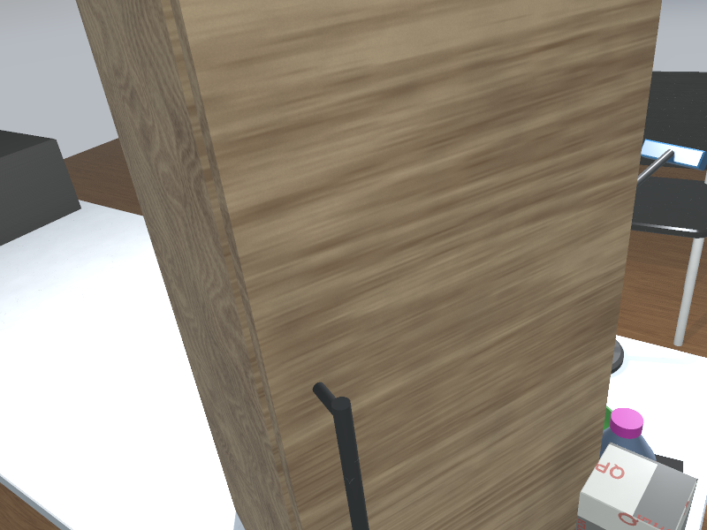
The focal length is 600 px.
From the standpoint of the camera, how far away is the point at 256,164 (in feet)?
0.929

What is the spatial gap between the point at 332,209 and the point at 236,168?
5.9 centimetres

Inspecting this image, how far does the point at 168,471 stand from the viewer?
82.4 cm

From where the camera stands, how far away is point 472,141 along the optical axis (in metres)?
0.346

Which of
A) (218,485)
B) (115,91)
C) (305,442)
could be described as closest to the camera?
(305,442)

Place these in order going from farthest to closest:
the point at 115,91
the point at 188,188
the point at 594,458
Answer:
the point at 594,458 > the point at 115,91 > the point at 188,188

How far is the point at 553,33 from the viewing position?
0.345 meters

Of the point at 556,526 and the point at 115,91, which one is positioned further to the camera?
the point at 556,526

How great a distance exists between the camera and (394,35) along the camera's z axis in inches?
11.57

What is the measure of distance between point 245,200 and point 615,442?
0.490 m

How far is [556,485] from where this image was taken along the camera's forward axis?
563 millimetres

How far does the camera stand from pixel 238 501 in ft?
2.243

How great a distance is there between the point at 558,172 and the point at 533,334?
0.413 ft

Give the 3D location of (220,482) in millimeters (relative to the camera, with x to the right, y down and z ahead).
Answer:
(-177, 290, 797)

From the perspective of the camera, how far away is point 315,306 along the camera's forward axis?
33.4 centimetres

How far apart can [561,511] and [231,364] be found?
386 millimetres

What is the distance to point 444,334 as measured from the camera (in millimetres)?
399

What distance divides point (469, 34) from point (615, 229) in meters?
0.214

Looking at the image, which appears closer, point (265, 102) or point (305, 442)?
point (265, 102)

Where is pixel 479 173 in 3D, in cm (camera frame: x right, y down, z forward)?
(7.5, -5.5, 35.8)

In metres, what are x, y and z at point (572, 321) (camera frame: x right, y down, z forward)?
(0.172, 0.045, 0.470)

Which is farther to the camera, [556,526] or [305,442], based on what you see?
[556,526]

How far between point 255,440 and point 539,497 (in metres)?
0.290
